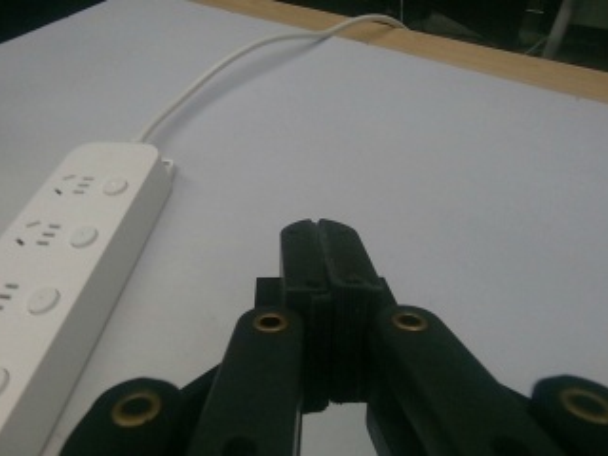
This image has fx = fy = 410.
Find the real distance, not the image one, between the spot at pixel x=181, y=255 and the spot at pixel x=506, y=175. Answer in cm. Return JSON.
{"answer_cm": 22.8}
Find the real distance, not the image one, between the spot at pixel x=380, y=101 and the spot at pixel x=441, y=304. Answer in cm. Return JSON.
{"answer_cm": 20.9}
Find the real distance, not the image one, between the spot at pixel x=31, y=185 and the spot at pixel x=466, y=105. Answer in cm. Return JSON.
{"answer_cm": 36.0}
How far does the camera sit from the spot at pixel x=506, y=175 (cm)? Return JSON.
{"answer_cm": 29.9}
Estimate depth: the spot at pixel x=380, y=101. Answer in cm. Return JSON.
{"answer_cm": 37.0}
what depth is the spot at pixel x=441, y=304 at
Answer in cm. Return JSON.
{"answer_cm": 22.7}
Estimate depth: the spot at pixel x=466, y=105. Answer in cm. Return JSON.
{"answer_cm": 36.2}
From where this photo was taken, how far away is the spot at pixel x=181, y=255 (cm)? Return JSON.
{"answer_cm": 25.2}
